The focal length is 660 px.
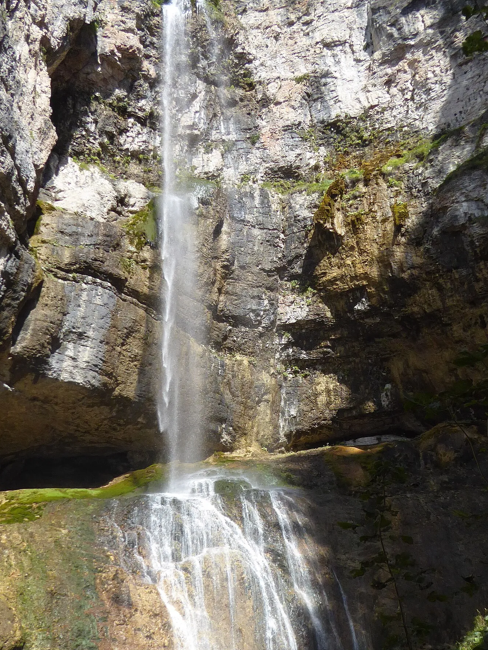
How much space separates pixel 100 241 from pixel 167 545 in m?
7.81

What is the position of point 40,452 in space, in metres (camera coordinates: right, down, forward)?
(-5.28, 3.30, 16.52)

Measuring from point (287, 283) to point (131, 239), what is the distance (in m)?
4.85

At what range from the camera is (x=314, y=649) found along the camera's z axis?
1023cm

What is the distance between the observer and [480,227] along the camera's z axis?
51.9ft

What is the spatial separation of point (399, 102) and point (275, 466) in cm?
1253

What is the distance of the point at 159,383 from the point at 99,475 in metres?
3.35

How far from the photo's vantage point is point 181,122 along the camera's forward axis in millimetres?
21914

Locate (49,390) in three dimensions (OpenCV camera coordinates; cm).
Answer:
(-444, 150, 1463)

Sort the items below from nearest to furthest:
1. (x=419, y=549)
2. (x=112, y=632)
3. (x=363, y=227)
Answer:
1. (x=112, y=632)
2. (x=419, y=549)
3. (x=363, y=227)

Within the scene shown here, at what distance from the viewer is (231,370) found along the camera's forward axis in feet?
59.1

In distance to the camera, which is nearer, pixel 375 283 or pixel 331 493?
pixel 331 493

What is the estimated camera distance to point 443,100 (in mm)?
20327

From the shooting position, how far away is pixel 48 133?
16.0 m

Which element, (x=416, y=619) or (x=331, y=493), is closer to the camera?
(x=416, y=619)

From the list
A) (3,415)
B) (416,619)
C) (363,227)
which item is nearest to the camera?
(416,619)

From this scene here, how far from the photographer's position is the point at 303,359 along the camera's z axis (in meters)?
18.2

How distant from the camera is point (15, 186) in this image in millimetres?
13631

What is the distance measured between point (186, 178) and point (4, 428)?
31.5ft

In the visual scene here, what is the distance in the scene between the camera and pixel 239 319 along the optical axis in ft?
61.0

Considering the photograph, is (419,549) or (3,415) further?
(3,415)

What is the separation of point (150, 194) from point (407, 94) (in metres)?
8.73

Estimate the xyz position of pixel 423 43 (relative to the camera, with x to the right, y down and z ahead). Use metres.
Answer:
(5.60, -8.81, 21.82)
